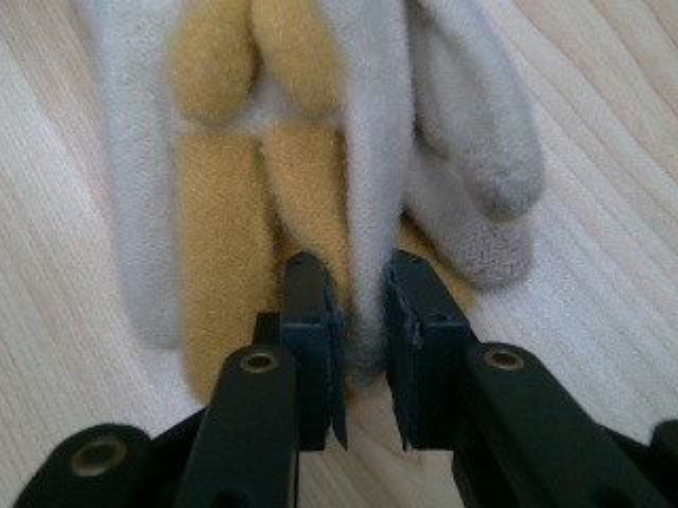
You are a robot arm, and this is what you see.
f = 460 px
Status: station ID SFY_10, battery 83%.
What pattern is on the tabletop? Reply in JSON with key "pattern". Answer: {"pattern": "wood grain"}
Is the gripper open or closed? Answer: Partly open
Depth to the glove at pixel (227, 212), please. Reply in plain English. Answer: 8.3 centimetres or so.
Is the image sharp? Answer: No, the image looks somewhat soft and blurry.
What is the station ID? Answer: The station ID is SFY_10.
please estimate depth for pixel (212, 280)
Reply in plain English. Answer: Its depth is about 8.6 centimetres.
